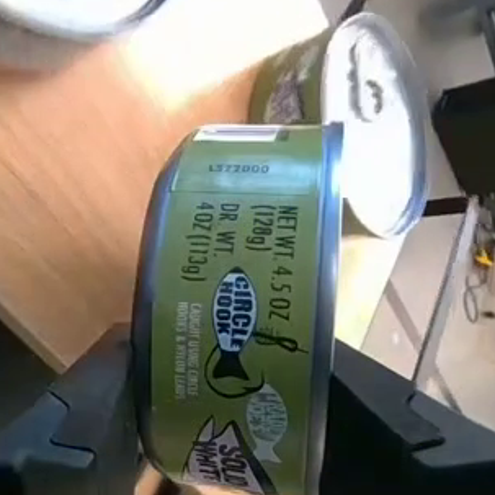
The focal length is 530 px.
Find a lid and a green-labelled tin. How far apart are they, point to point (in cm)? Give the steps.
Lid: at (373, 92), depth ≈ 20.8 cm
Green-labelled tin: at (239, 250), depth ≈ 8.4 cm
Difference in the image plane ≈ 9.4 cm
Depth difference = 20.8 - 8.4 = 12.4 cm
Distance = √(difference in the image plane² + depth difference²) = √(9.4² + 12.4²) = 15.6 cm
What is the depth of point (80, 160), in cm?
15.9
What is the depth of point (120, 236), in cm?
16.8
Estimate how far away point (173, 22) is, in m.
0.185
